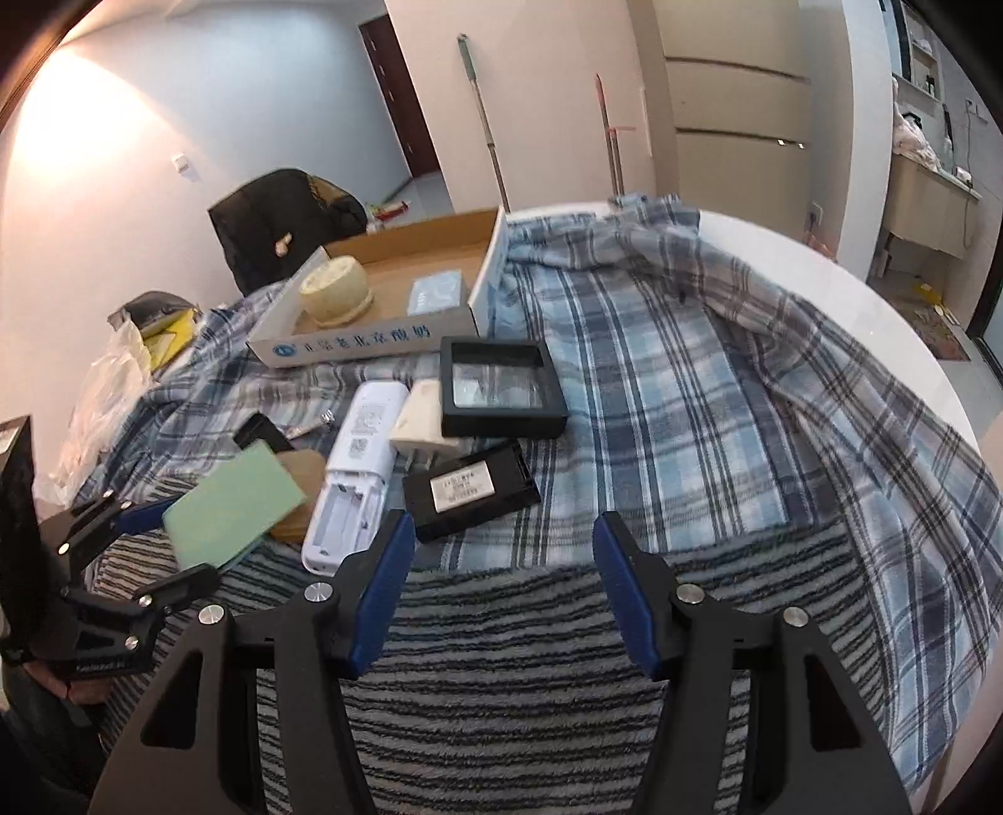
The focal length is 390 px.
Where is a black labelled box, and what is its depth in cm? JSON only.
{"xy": [471, 489], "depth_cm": 18.9}
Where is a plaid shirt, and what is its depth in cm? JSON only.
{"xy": [690, 377], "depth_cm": 22.2}
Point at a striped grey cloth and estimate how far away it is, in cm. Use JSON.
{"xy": [533, 659], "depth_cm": 11.9}
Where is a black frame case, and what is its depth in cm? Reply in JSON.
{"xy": [502, 389], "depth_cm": 24.9}
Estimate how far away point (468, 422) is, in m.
0.200
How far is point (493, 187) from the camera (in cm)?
150.0
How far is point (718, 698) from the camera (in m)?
0.043
